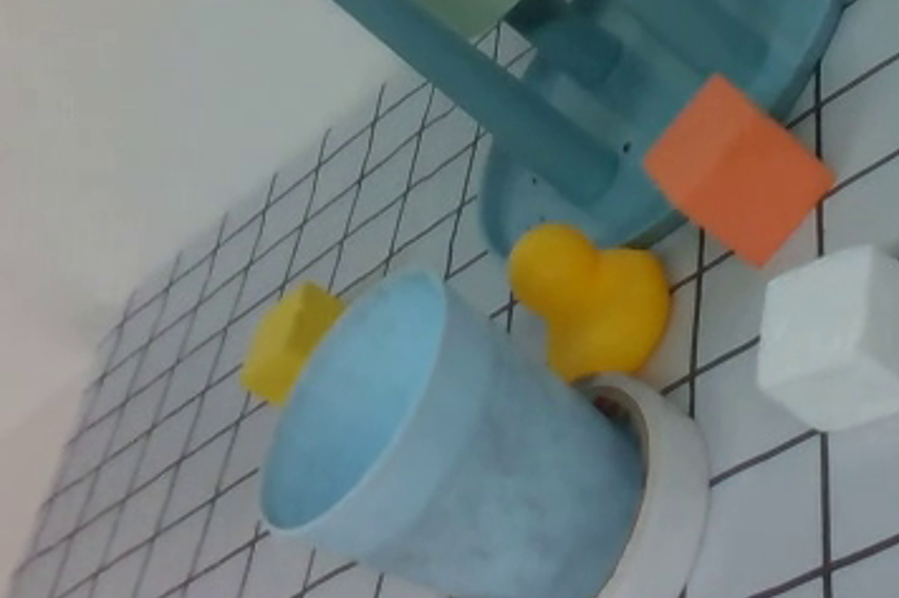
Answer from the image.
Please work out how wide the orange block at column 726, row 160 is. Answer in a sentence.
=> Edge to edge, the orange block at column 726, row 160 spans 4.2 cm.
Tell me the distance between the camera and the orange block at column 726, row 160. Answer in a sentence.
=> The orange block at column 726, row 160 has a depth from the camera of 38.5 cm.
